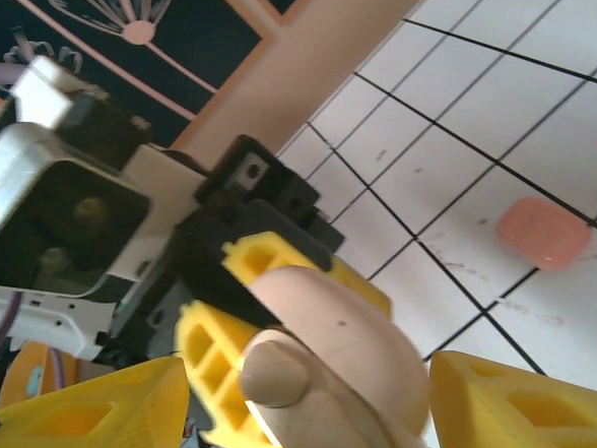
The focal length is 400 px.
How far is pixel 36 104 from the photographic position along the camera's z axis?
123mm

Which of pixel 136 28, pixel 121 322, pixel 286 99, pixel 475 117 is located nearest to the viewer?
pixel 121 322

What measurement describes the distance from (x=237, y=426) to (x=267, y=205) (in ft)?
0.226

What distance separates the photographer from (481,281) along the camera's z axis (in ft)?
1.058

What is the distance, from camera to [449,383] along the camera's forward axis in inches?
3.15

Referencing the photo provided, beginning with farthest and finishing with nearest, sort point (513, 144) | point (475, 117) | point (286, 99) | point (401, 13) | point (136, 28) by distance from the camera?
point (286, 99)
point (401, 13)
point (136, 28)
point (475, 117)
point (513, 144)

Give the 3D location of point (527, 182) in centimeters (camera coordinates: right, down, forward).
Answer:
(19.4, -3.5, 33.7)

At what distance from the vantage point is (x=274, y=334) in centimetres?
9.1

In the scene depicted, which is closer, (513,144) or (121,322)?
(121,322)

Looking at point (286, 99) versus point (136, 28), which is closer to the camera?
point (136, 28)

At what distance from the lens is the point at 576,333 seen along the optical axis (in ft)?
0.866

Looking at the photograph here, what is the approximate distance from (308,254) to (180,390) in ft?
0.175

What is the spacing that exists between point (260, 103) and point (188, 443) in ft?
1.629

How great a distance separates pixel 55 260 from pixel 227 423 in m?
0.069

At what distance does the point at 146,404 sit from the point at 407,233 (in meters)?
0.351

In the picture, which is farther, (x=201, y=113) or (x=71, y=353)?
(x=201, y=113)

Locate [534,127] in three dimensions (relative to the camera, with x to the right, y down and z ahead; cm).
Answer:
(21.1, -8.6, 35.7)

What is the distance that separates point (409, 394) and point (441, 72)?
1.561 feet

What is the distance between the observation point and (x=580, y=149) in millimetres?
320

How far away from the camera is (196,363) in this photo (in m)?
0.128

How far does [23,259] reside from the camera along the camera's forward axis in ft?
0.353

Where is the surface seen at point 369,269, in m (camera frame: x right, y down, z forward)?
(0.071, 0.046, 0.405)

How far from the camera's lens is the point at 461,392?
7.4cm
